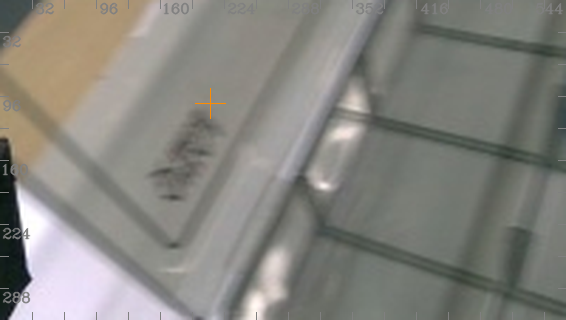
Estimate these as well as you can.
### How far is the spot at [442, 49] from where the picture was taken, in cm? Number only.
24.7

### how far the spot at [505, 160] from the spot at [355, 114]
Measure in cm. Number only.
5.7

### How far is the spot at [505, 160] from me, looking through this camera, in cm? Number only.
21.5

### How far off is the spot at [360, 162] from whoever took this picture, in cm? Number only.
22.7

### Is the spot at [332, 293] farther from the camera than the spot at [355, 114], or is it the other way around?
spot at [355, 114]

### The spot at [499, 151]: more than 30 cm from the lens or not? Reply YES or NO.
NO

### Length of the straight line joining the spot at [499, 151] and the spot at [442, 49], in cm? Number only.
5.3

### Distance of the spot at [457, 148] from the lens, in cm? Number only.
22.1

